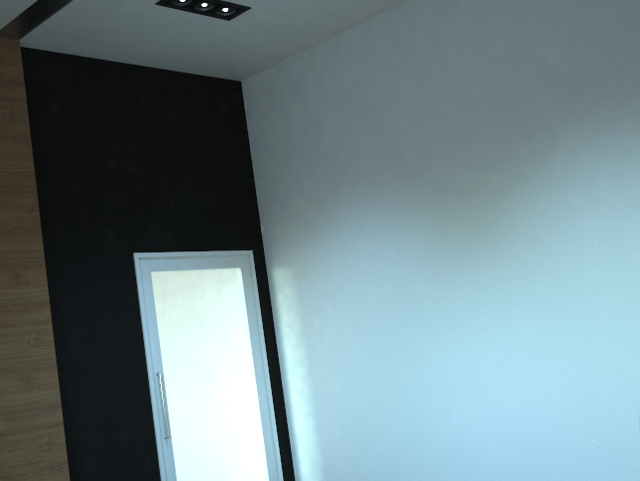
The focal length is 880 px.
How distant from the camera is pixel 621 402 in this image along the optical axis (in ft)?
17.8

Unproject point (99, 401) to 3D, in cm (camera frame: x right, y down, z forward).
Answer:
(-161, 118, 646)

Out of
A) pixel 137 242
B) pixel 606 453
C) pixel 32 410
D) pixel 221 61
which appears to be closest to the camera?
pixel 606 453

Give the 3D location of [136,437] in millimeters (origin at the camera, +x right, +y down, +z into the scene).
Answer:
(-1377, 1480, 6608)

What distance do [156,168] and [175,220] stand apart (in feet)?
1.45

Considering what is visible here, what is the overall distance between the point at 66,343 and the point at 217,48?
2601mm

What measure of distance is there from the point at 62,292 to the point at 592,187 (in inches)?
149

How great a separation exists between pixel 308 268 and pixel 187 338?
3.82 ft

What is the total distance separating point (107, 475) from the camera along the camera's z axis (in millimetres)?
6385

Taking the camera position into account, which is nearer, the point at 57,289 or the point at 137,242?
the point at 57,289

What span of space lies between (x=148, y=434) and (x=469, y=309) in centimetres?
261

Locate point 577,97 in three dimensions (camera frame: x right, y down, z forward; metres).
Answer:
(1.67, -0.92, 5.65)

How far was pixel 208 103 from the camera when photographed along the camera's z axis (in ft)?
25.3

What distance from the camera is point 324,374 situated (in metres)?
7.32

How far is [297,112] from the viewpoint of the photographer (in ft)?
24.7

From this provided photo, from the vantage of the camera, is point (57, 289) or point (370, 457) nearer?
point (57, 289)

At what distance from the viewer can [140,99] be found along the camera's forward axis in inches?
285

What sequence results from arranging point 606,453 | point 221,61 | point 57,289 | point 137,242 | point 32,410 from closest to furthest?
1. point 606,453
2. point 32,410
3. point 57,289
4. point 137,242
5. point 221,61

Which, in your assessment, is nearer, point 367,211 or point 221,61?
point 367,211

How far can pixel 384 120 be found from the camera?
22.4 feet

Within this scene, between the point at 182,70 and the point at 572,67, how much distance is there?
11.1 ft

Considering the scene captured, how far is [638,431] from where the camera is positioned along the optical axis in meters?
5.36

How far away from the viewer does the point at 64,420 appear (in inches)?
246
